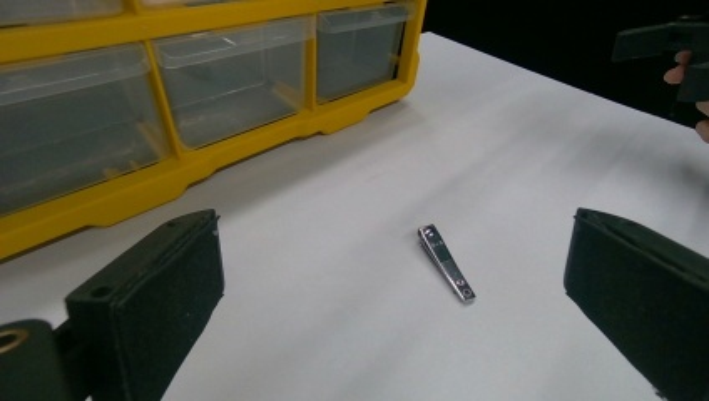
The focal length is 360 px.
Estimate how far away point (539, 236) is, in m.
0.274
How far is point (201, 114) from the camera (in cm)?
25.7
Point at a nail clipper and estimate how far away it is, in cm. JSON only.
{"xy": [447, 261], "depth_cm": 23.4}
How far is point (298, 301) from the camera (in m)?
0.214
